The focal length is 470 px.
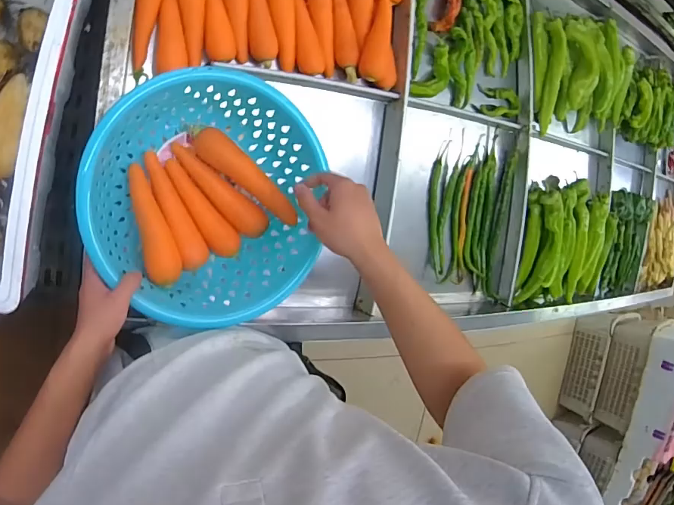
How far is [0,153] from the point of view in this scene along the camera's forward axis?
47.2 centimetres

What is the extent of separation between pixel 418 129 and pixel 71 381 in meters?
0.77

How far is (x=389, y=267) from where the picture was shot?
1.642ft

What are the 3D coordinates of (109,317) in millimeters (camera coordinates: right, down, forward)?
(-249, 79, 471)

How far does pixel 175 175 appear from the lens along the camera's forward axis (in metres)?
0.59

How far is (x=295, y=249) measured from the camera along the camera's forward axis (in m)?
0.62

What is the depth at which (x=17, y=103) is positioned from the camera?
1.548ft

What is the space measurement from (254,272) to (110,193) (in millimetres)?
225

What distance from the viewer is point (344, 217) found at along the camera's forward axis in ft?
1.70

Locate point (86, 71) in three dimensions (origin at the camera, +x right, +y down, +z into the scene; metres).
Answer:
(-0.378, -0.280, 0.601)

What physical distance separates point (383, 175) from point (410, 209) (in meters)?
0.10

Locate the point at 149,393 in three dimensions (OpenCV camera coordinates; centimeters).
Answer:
(-16.6, 13.6, 39.4)

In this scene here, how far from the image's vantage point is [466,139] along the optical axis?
3.098ft

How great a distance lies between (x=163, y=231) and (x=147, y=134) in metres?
0.14

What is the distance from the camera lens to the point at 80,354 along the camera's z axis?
1.442ft

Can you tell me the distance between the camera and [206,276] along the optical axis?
25.15 inches
